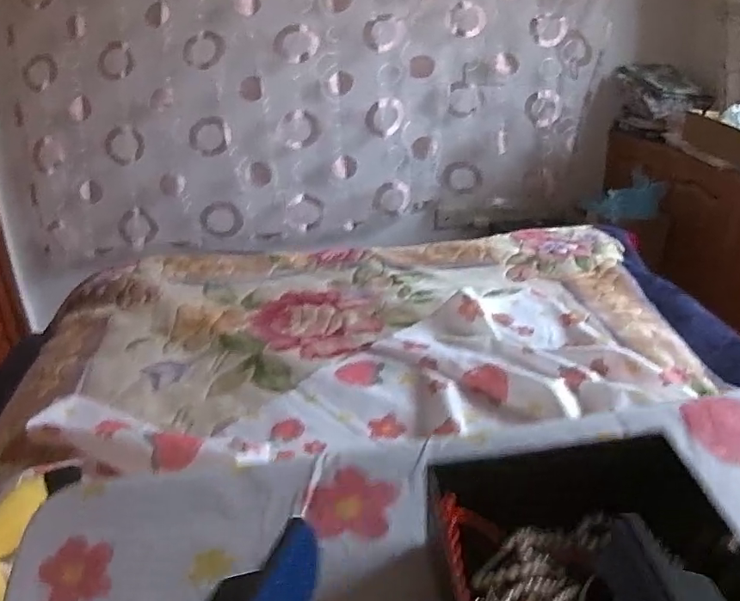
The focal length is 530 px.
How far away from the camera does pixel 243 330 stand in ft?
3.296

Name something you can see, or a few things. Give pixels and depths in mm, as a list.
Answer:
- flowered quilt (336, 339): 971 mm

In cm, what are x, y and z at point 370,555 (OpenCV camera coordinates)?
(-0.3, 12.9, 24.9)

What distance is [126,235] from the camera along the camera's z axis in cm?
188.8

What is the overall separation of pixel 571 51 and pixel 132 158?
1.690 meters

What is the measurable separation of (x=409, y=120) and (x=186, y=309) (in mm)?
1208

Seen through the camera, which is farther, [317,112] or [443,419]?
[317,112]

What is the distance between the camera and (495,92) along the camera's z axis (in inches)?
74.24

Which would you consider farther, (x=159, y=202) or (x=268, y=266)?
(x=159, y=202)

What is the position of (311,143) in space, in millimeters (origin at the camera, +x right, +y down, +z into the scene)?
(-226, -581, 1891)

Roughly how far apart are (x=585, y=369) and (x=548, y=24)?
1.568 metres

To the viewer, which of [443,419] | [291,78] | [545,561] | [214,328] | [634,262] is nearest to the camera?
[545,561]

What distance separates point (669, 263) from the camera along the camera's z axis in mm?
1745

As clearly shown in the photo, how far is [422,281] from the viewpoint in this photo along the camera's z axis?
3.785ft

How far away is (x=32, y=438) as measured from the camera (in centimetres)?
62.6

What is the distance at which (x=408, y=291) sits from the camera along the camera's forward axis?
112.4 cm

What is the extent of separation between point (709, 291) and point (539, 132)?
0.898 meters

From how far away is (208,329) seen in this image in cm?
100.3
